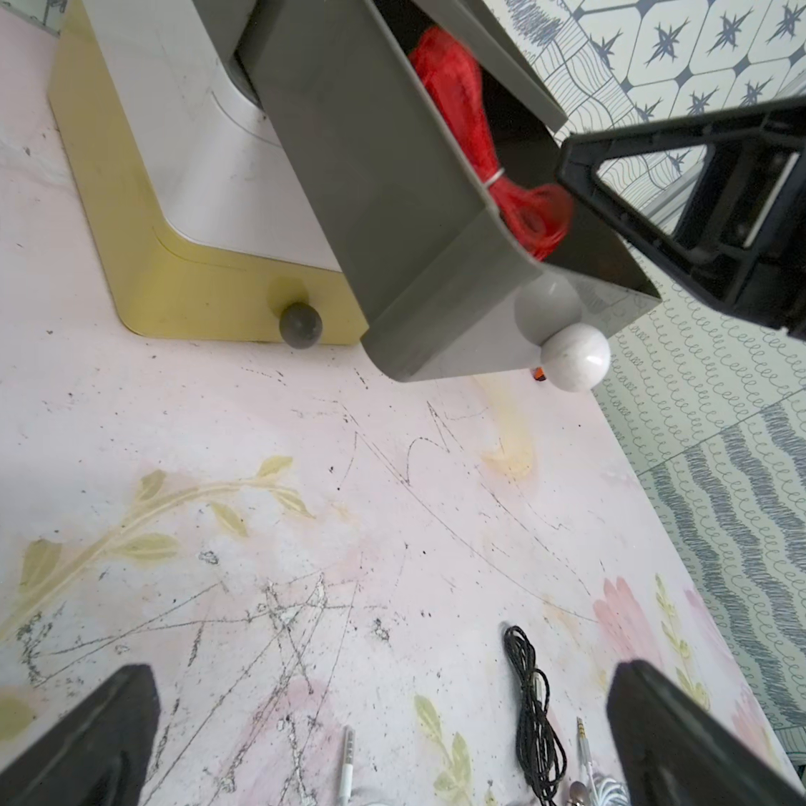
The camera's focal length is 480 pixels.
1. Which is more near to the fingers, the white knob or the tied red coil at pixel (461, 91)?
That's the white knob.
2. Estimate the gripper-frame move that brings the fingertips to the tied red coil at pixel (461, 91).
You'd move 3.0 cm right, 10.9 cm up and 15.2 cm forward.
